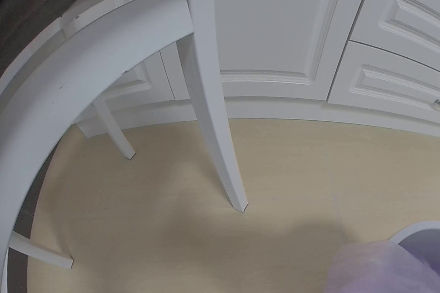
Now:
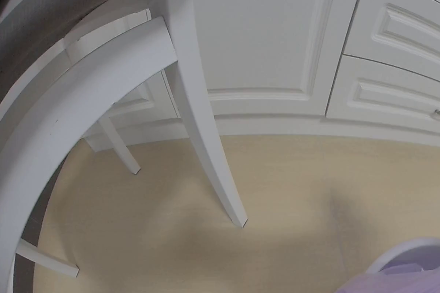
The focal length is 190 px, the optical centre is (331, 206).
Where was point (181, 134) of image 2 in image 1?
[179, 117]
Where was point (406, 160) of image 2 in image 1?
[405, 148]
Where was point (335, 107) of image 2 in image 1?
[337, 93]
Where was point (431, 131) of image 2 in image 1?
[430, 120]
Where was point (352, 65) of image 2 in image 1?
[358, 51]
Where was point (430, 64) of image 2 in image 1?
[434, 55]
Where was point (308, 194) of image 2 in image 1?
[308, 179]
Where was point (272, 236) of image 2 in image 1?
[273, 220]
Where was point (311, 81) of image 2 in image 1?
[315, 66]
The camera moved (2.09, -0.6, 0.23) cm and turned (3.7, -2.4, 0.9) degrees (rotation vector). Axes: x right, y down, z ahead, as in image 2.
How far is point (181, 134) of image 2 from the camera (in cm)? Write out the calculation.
Match in image 1: (179, 117)
Lens distortion: too large to triangulate
Depth by eye ≈ 44.6 cm
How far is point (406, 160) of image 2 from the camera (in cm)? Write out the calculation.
Match in image 1: (405, 148)
Lens distortion: too large to triangulate
Depth by eye ≈ 62.6 cm
